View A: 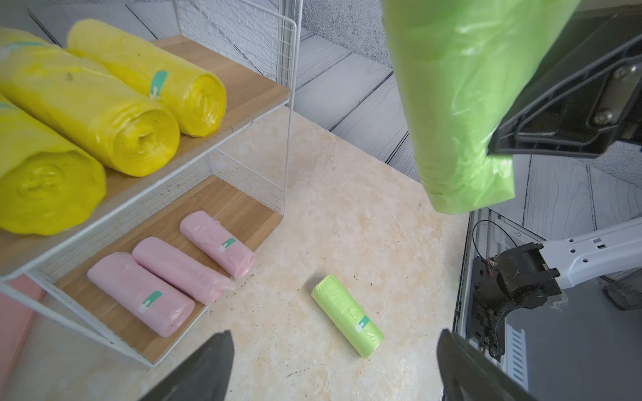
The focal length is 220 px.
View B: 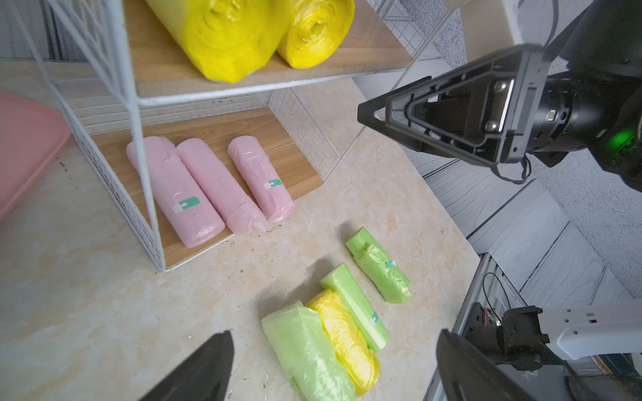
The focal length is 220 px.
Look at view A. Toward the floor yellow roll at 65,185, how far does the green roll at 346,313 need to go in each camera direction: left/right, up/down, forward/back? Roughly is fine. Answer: Left: 182 mm, up: 164 mm, back: 223 mm.
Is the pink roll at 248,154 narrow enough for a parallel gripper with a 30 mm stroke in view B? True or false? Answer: False.
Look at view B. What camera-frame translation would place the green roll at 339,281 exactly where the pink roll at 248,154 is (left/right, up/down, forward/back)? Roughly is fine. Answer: Left: 137 mm, up: 179 mm, back: 5 mm.
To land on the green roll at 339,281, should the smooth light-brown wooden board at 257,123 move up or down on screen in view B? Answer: Down.
